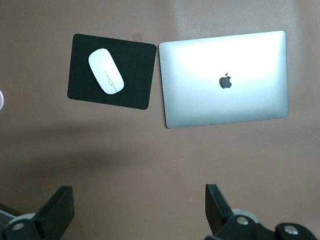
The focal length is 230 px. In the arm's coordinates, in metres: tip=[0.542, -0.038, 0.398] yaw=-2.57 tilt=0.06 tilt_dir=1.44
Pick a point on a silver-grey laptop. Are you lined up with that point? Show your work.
Silver-grey laptop: pixel (225, 79)
Going straight down, the gripper lands at: (156, 108)
Gap right in the image ≈ 0.169 m
Gap up in the image ≈ 0.069 m
Image right, in the arm's axes = (cos(yaw), sin(yaw)) = (cos(-2.57), sin(-2.57)) = (-0.841, -0.541)
Image up, in the arm's axes = (-sin(yaw), cos(yaw)) = (0.541, -0.841)
Move = gap right * image right + gap up * image up = 0.169 * (-0.841, -0.541) + 0.069 * (0.541, -0.841) = (-0.105, -0.149) m
Target = tip + move = (0.542, -0.038) + (-0.105, -0.149) = (0.437, -0.187) m
Length of the move = sqrt((-0.105)^2 + (-0.149)^2) = 0.182 m
Lined up (within 0.02 m)? 0.182 >= 0.02, so no
